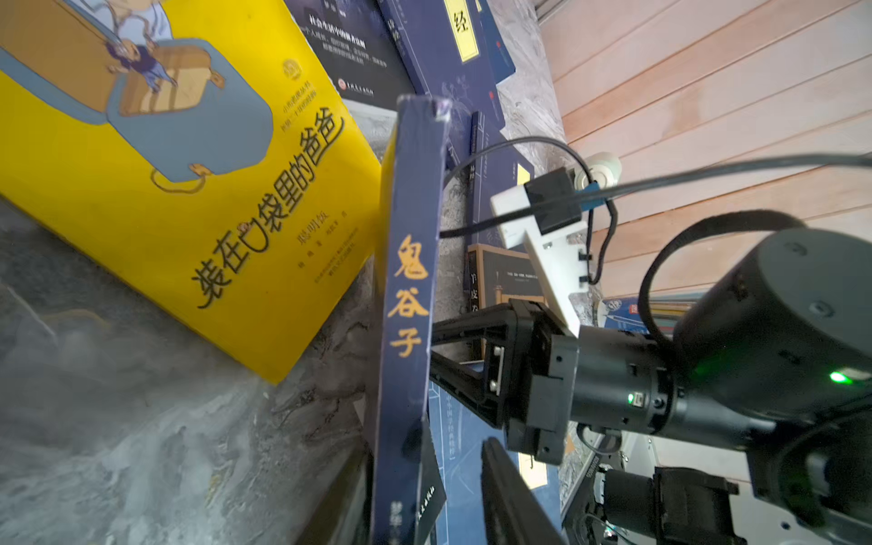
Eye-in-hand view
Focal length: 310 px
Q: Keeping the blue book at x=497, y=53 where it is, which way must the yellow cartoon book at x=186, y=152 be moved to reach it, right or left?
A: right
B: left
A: A
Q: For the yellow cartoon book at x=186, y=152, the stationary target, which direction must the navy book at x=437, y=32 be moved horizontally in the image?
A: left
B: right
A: A
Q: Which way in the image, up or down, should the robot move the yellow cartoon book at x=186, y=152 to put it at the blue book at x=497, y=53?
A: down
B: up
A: B
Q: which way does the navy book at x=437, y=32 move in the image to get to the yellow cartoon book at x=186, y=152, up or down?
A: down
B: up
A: A
